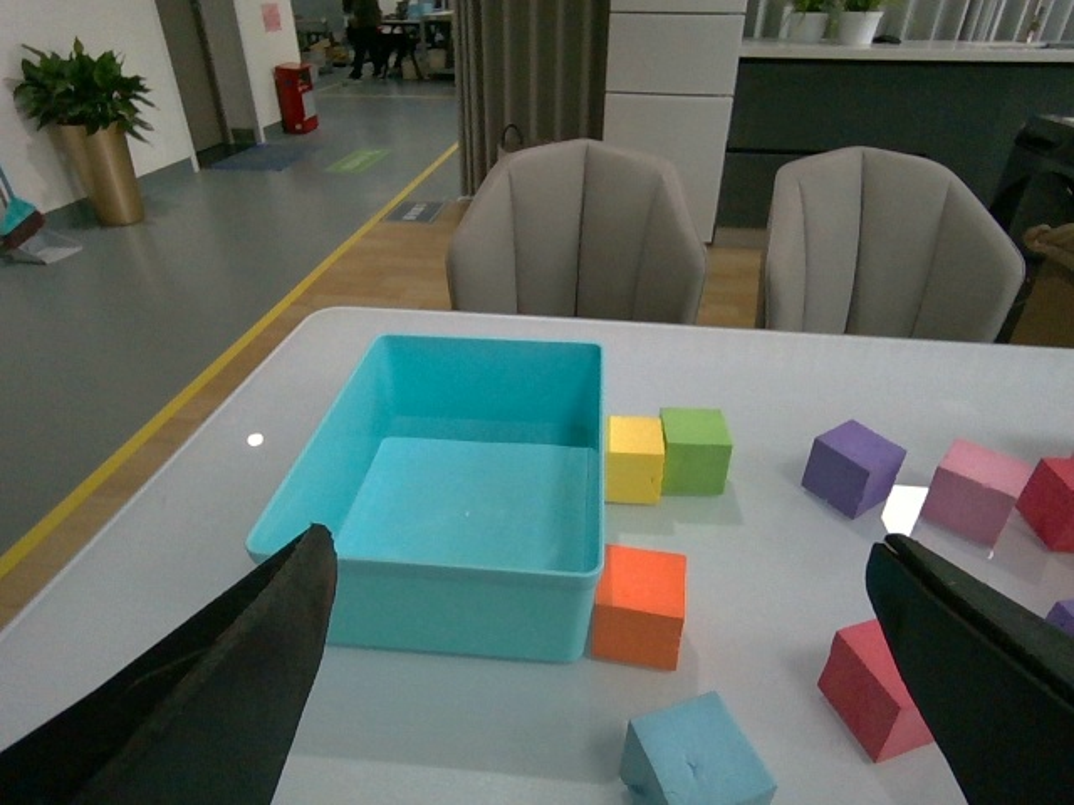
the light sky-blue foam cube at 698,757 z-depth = 36.2 cm
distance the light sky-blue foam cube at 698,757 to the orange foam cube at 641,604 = 10.8 cm
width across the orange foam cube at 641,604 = 5.9 cm
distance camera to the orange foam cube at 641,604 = 45.2 cm
